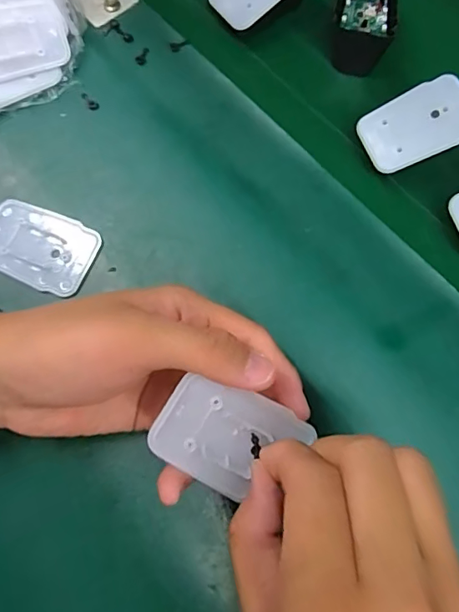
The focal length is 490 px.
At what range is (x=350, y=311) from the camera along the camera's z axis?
291mm

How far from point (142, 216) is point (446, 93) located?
8.02 inches

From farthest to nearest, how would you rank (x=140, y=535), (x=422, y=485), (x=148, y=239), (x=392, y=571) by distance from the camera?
(x=148, y=239), (x=140, y=535), (x=422, y=485), (x=392, y=571)

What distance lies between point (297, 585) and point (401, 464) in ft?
0.186

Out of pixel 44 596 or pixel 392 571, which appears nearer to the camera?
pixel 392 571

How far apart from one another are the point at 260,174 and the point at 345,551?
8.58 inches

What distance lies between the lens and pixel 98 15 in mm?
334

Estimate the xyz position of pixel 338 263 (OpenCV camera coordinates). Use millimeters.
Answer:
(66, -27, 293)

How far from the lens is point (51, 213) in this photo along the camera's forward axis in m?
0.307

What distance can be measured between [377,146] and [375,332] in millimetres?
116

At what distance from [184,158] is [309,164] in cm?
8.1

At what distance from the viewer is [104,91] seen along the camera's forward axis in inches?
12.73

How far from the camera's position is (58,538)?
0.280m

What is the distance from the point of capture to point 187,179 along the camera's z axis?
1.022 feet

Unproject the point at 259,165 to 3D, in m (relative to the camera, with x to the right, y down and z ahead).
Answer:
(0.019, -0.091, 0.309)

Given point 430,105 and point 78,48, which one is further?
point 78,48

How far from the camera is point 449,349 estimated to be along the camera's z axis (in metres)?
0.284

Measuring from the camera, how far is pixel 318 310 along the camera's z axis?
0.956 feet

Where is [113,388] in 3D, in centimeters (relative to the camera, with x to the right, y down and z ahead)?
(-4.6, 3.2, 21.1)

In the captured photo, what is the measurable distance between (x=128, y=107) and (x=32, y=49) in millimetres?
71

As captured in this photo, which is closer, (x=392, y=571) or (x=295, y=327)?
(x=392, y=571)

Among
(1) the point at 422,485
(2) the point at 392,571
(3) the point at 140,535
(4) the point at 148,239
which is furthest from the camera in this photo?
(4) the point at 148,239

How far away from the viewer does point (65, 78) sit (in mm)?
322
